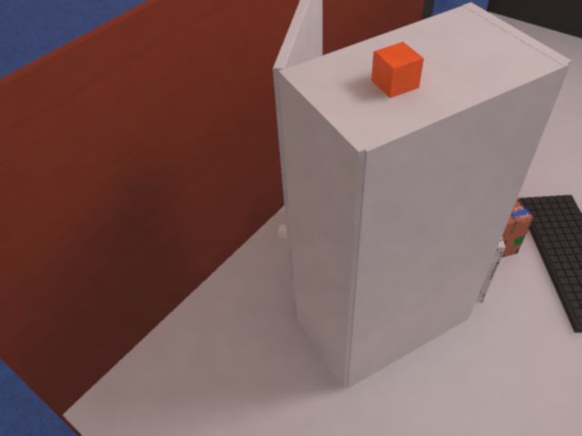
Prompt: Which of the two, the block seen at (396, 69) or the point at (357, 350), is further from the camera?
Response: The point at (357, 350) lies farther out.

Prompt: How do the point at (528, 194) and the point at (223, 204) compare, which is closer to the camera?
Response: That would be the point at (528, 194).

Prompt: Find the distance between the point at (518, 1) and the camera. In centimetres, please.
Response: Close to 178.8 centimeters.

